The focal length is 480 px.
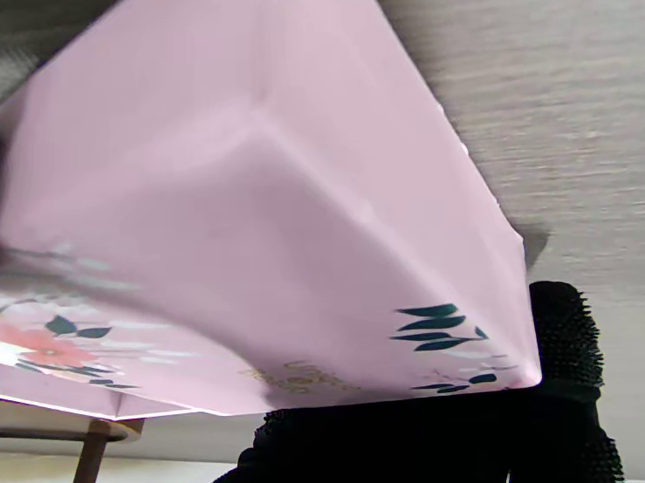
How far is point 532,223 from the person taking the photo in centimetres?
10.6

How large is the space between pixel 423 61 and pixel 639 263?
0.085 meters

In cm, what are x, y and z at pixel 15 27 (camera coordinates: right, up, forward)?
(-4.6, 3.2, 7.1)

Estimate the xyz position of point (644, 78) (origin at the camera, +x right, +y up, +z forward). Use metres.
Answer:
(0.049, 0.025, 0.073)

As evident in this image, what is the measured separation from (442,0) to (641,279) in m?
0.100

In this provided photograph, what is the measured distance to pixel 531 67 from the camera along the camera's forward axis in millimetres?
72

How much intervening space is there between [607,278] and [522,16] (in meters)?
0.086

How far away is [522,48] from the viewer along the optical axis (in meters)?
0.069

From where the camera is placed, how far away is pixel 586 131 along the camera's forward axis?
82 mm

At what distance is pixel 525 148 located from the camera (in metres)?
0.087

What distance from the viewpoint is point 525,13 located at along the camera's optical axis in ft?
0.213

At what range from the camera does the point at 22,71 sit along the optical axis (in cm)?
7.8

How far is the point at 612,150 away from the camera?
0.282 feet

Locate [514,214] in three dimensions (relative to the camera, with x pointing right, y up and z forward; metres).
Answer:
(0.042, 0.006, 0.104)

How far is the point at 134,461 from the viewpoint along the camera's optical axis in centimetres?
51.1
